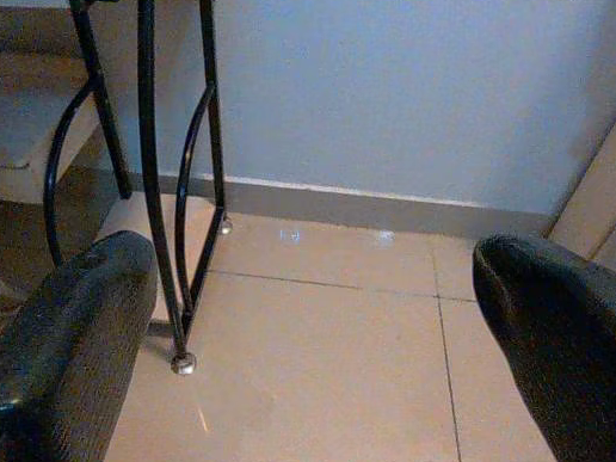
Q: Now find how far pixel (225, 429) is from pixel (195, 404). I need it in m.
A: Best guess: 0.065m.
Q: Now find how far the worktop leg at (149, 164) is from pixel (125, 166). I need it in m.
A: Best guess: 0.433m.
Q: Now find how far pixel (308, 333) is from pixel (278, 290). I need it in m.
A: Best guess: 0.109m.
